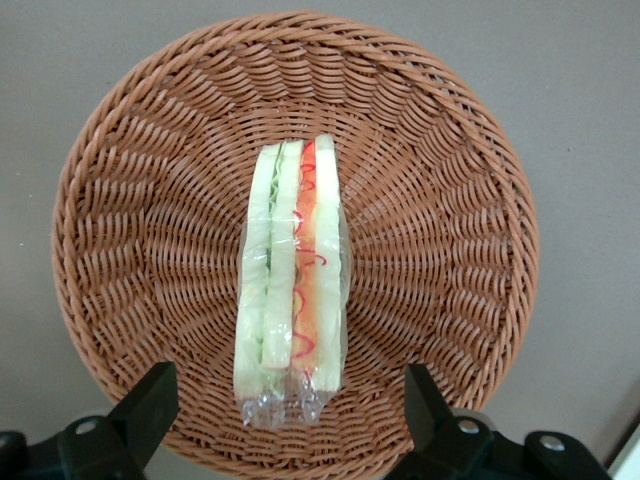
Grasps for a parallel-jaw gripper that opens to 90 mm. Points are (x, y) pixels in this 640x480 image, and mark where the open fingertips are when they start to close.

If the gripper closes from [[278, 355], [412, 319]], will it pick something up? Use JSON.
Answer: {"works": false, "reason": "finger_hits_object"}

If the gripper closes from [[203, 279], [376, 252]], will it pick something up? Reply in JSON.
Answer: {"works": true}

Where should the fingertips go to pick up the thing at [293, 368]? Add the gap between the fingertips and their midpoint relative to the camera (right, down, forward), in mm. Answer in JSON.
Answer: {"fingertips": [[224, 312], [358, 281]], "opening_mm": 67, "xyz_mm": [-16, 25, 188]}

